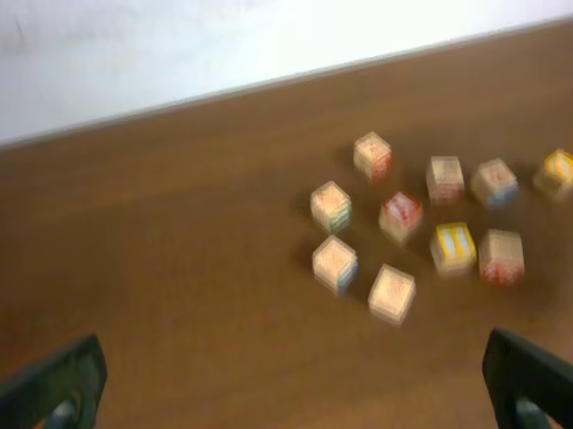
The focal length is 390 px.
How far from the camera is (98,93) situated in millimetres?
508

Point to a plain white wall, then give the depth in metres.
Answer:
(153, 60), 0.490 metres

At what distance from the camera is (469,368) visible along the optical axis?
0.329 meters

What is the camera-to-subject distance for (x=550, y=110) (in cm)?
49.5

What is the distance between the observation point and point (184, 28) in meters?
0.466

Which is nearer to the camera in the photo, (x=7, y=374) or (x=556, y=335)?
(x=556, y=335)

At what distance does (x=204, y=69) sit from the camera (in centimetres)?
51.8

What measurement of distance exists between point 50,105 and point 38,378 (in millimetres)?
531

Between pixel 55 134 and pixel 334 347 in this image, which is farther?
pixel 55 134

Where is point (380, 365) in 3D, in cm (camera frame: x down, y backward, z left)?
(13.3, -33.7, -8.3)

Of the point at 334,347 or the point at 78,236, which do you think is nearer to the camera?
the point at 334,347

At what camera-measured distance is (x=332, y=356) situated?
0.345 m

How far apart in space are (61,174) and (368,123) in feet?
1.310

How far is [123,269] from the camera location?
1.355 feet

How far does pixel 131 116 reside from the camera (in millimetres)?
547

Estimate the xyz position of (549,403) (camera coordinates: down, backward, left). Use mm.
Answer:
(36, -71, -50)

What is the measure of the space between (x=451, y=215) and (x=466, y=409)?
0.637 ft

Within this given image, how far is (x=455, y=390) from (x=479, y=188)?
21.5 cm
